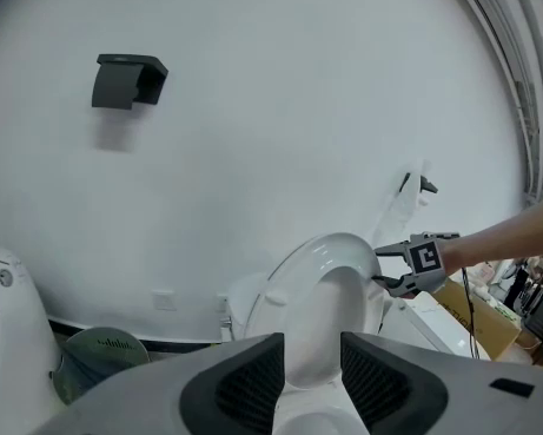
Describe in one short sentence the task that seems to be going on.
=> A toilet seat is being raised or lowered with a hand-held gripper.
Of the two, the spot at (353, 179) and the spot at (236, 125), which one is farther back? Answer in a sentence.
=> The spot at (353, 179) is further away.
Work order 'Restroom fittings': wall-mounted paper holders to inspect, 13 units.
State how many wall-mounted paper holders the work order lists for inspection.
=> 13 units
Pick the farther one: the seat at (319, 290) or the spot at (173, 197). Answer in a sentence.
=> It's the spot at (173, 197).
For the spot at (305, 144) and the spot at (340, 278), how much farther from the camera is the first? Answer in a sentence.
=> I'd say 22.9 cm.
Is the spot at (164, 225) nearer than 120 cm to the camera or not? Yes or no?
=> Yes.
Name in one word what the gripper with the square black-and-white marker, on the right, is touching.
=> Seat
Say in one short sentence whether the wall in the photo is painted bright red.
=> No, the wall is white.
